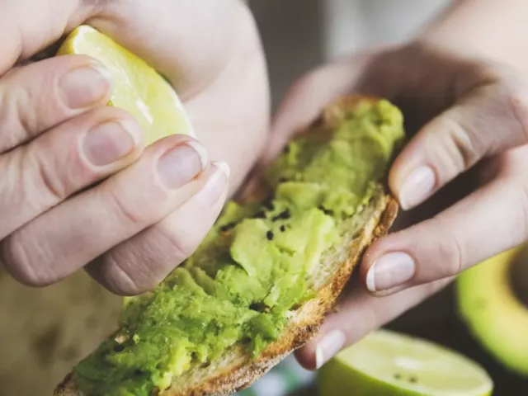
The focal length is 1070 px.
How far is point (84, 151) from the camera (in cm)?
26.0
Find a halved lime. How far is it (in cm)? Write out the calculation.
Location: (133, 84)
Opposite edges: (75, 30), (192, 135)
Apparent size = √((192 − 75)² + (135 − 30)²) = 157 px
True size ≈ 4.2 cm
Depth = focal length × true size / apparent size = 1070 × 4.2 / 157 = 28.6 cm
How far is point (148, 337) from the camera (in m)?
0.273
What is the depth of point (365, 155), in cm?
32.2
